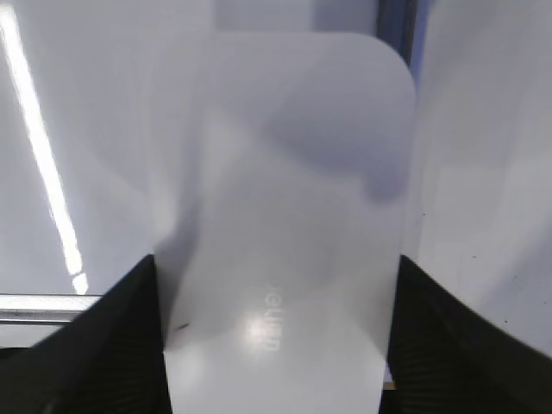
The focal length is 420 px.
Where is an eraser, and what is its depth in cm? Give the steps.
Position in the image: (293, 190)
Endpoints: (154, 222), (401, 222)
Span in pixels = 401 - 154 = 247 px
True span ≈ 5.9 cm
Depth = focal length * true span / span in pixels = 420 * 5.9 / 247 = 10.0 cm
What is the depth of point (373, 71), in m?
0.092
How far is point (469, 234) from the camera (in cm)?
21.3
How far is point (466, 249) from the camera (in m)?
0.217
